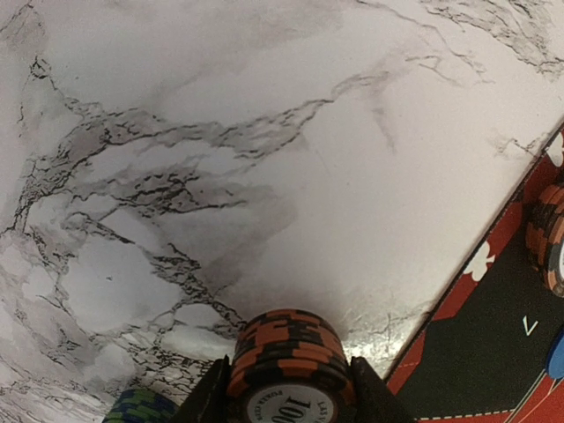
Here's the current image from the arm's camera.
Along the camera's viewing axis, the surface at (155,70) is 0.083 m out.
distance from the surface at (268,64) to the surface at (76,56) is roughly 0.074 m
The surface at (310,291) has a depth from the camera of 0.099 m.
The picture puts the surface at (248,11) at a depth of 0.080 m.
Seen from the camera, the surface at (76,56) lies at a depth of 0.081 m.
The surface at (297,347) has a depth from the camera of 0.080 m.
